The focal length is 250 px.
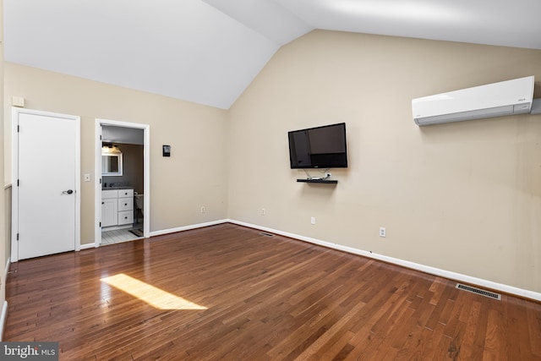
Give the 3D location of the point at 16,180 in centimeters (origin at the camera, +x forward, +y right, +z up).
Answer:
(344, -353, 0)

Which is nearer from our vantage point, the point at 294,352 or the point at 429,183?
the point at 294,352

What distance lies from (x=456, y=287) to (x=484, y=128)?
5.97ft

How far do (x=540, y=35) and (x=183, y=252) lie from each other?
485 cm

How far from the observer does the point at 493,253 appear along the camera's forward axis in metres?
2.76

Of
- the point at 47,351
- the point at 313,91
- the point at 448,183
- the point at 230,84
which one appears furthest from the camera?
the point at 230,84

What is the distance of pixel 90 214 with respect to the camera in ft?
13.5

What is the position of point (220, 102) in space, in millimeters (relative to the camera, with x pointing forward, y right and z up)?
(5828, -1187, 1835)

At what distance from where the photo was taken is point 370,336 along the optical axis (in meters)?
1.97

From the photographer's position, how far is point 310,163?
4.32 m

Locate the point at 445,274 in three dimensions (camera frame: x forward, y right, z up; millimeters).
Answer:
(3053, 2157, -1159)

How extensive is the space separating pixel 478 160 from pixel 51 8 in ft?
17.9

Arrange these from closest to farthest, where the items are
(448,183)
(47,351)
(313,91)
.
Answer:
(47,351) < (448,183) < (313,91)

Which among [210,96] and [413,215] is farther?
[210,96]

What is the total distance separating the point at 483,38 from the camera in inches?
102

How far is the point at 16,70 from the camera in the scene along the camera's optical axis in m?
3.47

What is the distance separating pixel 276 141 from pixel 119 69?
300 cm

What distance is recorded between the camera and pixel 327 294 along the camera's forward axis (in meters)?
2.62

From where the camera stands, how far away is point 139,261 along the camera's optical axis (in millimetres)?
3564

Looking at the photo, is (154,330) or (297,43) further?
(297,43)

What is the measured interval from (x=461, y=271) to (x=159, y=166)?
5.14 meters

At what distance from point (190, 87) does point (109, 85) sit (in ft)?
4.66

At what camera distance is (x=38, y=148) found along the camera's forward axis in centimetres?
362
